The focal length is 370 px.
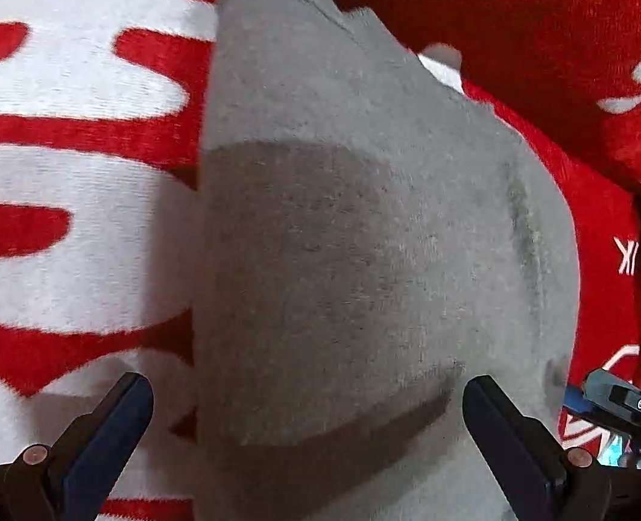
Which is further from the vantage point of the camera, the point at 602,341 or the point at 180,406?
the point at 602,341

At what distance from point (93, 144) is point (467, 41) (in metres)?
0.191

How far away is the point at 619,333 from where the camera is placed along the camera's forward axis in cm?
40.3

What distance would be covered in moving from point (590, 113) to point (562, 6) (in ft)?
0.444

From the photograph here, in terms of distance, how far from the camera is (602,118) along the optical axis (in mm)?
213

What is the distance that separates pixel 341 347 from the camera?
101mm

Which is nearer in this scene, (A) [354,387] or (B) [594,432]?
(A) [354,387]

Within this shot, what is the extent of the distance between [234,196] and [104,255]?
0.176ft

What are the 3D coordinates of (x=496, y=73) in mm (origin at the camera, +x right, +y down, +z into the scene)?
(115, -120, 199)

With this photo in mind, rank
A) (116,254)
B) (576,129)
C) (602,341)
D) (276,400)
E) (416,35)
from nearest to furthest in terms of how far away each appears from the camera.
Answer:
(276,400) < (116,254) < (416,35) < (576,129) < (602,341)

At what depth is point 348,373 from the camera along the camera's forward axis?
101 millimetres

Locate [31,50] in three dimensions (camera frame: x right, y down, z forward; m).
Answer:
(-0.114, -0.085, 0.096)

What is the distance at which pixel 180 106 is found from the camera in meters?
0.128

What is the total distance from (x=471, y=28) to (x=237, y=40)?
0.411 ft

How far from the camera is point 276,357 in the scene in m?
0.095

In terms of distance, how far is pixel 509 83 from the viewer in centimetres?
20.7

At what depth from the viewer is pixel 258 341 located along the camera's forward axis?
9.5cm

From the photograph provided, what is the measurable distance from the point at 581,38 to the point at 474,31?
0.198 ft

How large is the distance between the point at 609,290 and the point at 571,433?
7.62 inches

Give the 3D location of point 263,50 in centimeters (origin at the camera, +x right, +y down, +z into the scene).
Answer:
(-1.8, -6.8, 10.6)

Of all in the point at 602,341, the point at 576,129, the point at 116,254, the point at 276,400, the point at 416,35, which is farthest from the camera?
the point at 602,341

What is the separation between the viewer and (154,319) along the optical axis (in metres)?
0.120

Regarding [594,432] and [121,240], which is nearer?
[121,240]
